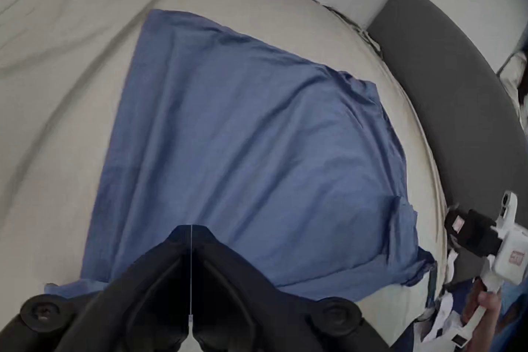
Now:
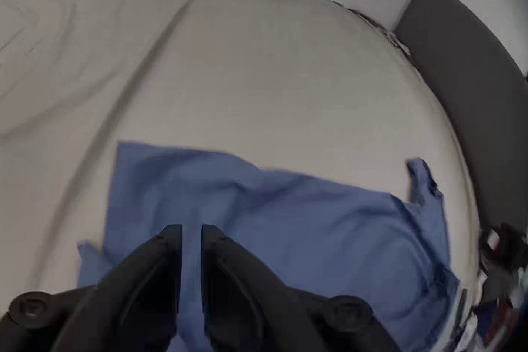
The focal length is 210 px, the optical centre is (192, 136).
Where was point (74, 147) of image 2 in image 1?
[69, 75]
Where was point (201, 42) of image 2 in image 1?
[178, 13]
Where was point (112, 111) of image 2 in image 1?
[102, 53]
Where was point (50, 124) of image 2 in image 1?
[49, 60]
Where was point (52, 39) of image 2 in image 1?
[51, 3]
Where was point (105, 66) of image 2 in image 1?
[98, 24]
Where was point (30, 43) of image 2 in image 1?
[32, 5]
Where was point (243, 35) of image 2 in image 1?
[215, 11]
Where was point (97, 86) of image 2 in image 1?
[91, 36]
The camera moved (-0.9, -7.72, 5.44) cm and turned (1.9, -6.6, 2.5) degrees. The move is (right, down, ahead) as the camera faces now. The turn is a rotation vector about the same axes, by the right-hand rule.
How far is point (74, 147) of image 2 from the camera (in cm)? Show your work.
In image 1: (69, 75)
Lens distortion: too large to triangulate
Depth ≈ 20.5 cm
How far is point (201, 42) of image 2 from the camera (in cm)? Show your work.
In image 1: (178, 13)
Lens distortion: too large to triangulate
Depth ≈ 33.6 cm
